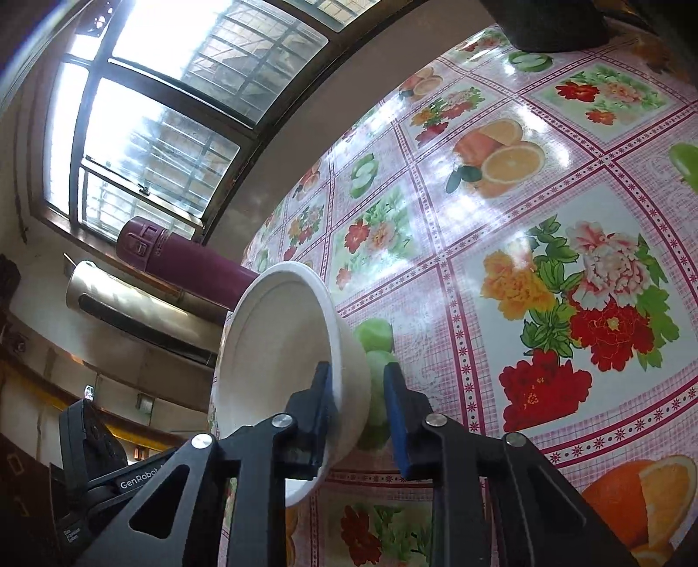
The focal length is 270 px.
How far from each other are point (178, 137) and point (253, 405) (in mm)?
1502

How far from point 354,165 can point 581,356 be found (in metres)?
0.335

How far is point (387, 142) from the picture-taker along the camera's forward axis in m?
0.287

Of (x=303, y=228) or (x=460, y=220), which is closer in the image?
(x=460, y=220)

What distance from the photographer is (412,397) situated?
9.4 centimetres

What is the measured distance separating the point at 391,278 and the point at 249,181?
1175 millimetres

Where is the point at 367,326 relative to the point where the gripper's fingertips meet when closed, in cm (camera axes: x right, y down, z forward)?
(0.6, -1.9, 5.5)

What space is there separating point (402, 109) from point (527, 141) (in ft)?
0.753

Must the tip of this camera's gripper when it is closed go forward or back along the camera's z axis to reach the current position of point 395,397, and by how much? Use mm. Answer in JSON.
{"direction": "back", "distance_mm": 35}

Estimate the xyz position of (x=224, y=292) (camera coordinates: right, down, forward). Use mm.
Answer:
(-166, -10, 309)

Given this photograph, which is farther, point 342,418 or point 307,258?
point 307,258

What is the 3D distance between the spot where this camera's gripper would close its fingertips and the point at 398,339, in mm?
40

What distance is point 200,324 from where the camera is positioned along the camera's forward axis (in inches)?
66.23

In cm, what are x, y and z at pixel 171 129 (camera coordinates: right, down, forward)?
(-96.7, -89.1, 93.2)

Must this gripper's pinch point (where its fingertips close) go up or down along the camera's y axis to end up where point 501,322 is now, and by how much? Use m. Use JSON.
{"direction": "up", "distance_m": 0.026}

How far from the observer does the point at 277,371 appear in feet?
0.638

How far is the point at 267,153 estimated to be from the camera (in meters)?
0.986

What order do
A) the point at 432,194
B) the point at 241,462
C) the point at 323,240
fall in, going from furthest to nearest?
1. the point at 323,240
2. the point at 432,194
3. the point at 241,462

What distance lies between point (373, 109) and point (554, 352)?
0.432 m

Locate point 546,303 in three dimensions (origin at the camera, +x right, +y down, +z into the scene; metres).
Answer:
(0.085, 0.001, 0.098)

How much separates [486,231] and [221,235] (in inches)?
58.74

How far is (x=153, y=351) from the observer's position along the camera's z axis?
65.69 inches

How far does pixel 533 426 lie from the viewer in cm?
8.2

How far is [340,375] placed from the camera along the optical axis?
10.5 cm

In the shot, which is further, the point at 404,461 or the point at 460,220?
the point at 460,220

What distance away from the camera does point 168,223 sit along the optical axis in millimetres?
1411

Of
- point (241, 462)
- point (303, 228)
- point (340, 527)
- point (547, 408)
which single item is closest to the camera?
point (241, 462)
